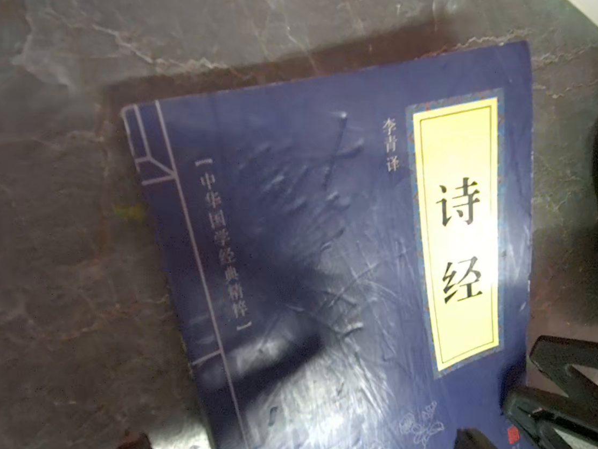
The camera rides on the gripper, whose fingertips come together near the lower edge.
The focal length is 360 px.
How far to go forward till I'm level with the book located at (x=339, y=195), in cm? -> ~5.0 cm.
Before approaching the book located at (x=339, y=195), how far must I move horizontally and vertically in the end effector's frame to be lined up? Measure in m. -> 0.011 m to the right, 0.048 m up.
